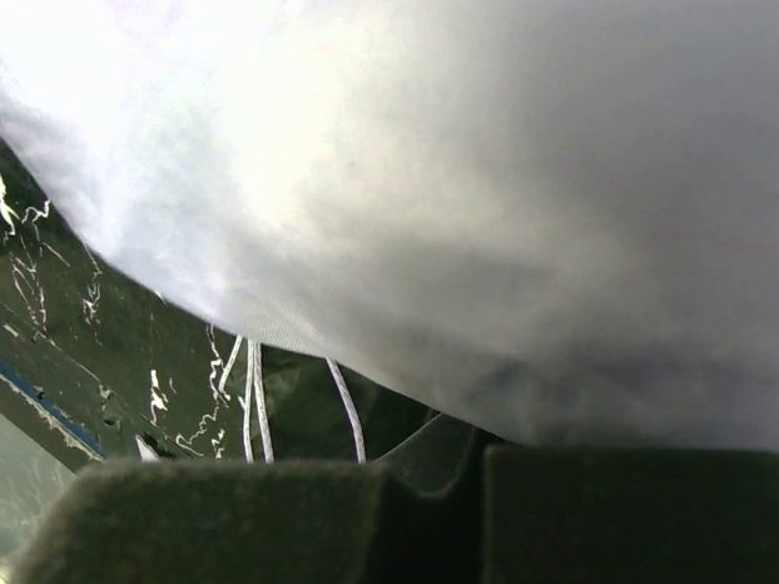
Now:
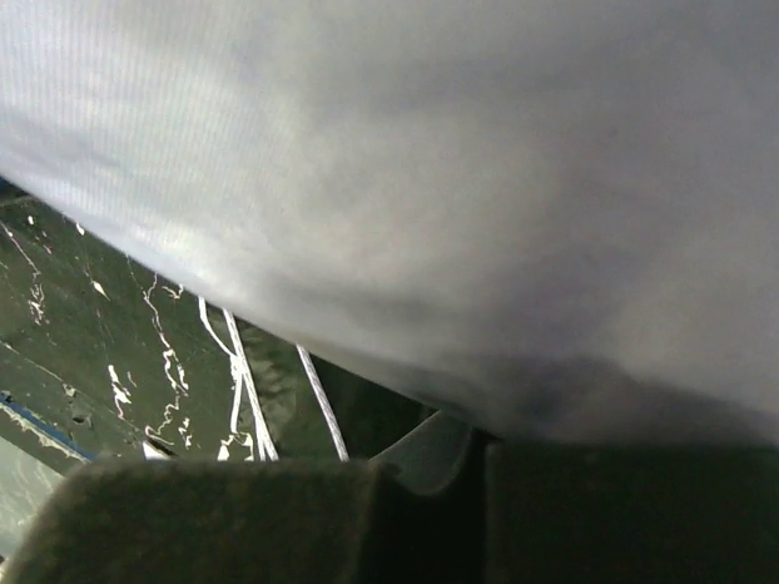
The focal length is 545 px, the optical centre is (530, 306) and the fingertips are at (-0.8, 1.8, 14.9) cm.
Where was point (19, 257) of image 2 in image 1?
[83, 256]
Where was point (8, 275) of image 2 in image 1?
[68, 272]
